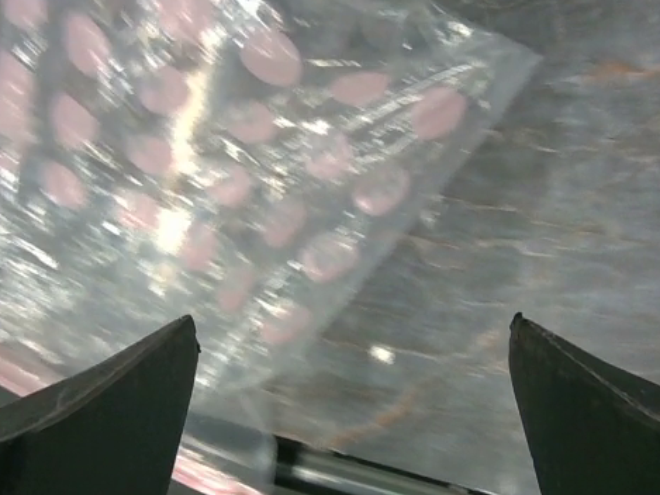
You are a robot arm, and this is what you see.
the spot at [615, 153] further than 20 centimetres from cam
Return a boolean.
True
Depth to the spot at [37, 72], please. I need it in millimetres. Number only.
268
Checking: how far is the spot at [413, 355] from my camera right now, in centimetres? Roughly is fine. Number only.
34
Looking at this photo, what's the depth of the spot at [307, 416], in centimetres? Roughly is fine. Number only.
36
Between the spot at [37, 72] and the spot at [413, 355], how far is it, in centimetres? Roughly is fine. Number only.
25
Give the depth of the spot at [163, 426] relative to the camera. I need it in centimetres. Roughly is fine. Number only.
12
